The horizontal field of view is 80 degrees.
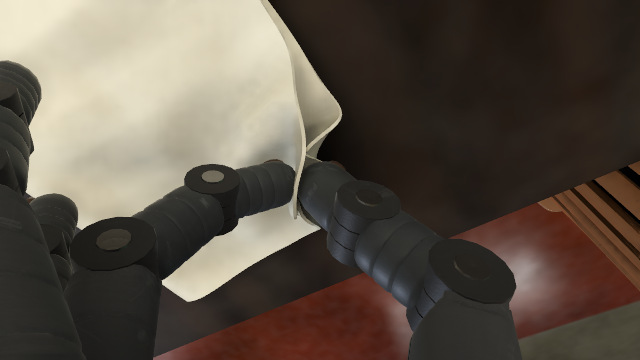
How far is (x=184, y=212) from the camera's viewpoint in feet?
0.324

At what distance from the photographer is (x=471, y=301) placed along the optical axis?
85 millimetres

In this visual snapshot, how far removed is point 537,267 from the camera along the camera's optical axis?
138.8cm

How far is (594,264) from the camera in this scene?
1388mm

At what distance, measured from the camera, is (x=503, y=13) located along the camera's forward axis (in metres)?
0.129

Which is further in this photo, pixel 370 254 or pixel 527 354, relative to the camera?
pixel 527 354

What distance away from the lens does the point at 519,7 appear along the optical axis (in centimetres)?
12.8

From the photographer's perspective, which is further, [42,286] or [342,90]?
[342,90]

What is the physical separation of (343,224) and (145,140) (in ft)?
0.283

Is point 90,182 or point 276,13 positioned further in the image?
point 90,182

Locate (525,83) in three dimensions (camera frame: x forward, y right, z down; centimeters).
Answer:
(14.3, 7.6, -3.6)

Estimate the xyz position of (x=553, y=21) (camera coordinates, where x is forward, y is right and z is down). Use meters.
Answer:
(0.131, 0.080, -0.054)

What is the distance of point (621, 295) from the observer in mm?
1487

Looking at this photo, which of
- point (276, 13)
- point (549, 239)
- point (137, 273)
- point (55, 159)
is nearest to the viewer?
point (137, 273)

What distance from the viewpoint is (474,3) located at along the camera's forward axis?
12.7 cm

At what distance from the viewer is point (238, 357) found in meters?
1.637

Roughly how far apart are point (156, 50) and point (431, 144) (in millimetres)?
108

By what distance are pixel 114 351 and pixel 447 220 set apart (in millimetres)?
147

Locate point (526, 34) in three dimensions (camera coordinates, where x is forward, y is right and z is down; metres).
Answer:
(0.133, 0.072, -0.050)

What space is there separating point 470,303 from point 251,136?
3.39 inches

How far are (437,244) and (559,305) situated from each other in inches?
68.75

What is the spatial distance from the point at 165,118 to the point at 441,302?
11.3 centimetres

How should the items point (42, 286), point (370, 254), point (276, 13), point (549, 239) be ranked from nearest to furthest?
point (42, 286)
point (370, 254)
point (276, 13)
point (549, 239)
